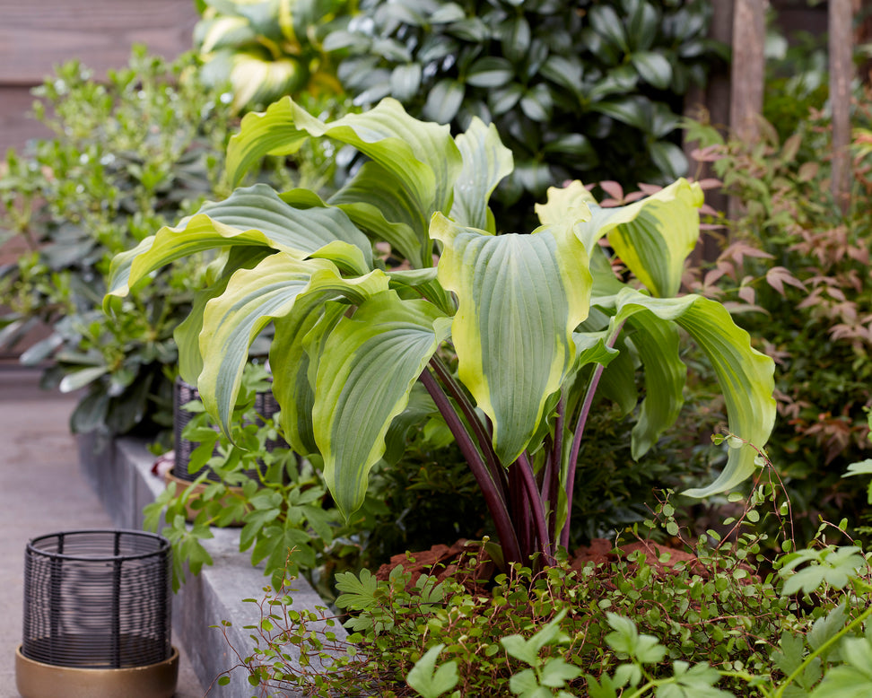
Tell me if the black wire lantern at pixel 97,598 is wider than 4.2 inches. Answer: yes
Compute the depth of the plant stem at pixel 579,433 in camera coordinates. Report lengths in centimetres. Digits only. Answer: 134.9
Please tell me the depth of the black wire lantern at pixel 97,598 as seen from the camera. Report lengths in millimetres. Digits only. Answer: 1426
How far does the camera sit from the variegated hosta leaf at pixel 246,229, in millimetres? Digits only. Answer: 1326
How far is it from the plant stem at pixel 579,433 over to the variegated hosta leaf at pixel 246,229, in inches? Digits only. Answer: 15.1
